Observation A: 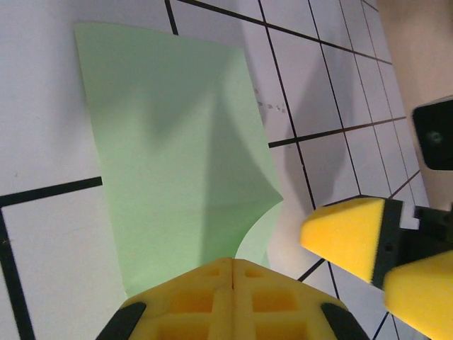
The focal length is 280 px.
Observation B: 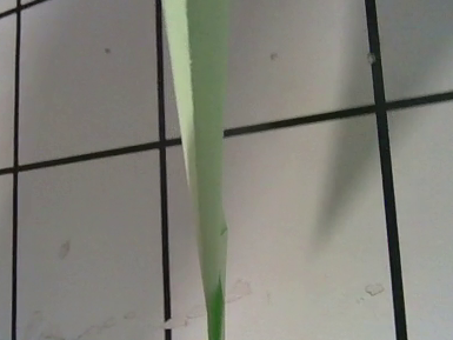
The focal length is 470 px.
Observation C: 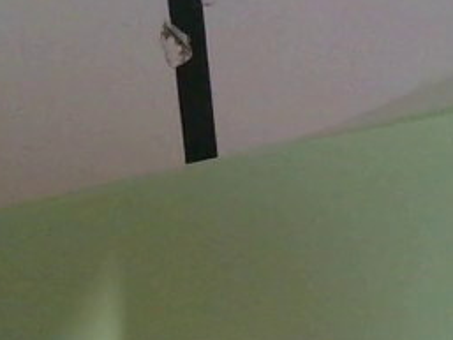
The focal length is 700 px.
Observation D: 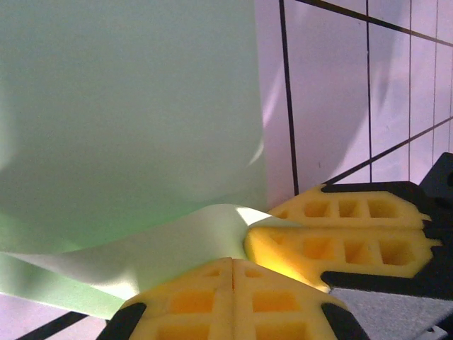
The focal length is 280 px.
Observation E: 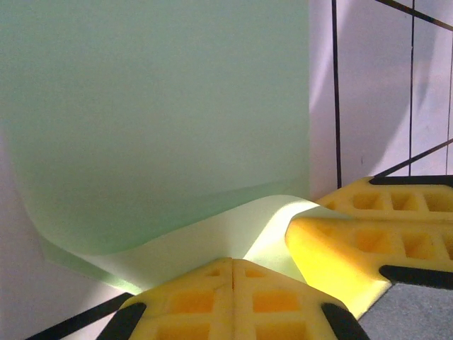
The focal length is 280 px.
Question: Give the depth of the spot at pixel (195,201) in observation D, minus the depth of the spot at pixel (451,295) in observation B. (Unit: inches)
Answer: -2.5

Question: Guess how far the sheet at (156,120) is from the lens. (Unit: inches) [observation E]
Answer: 3.0

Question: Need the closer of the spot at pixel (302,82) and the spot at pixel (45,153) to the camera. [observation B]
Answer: spot at pixel (302,82)

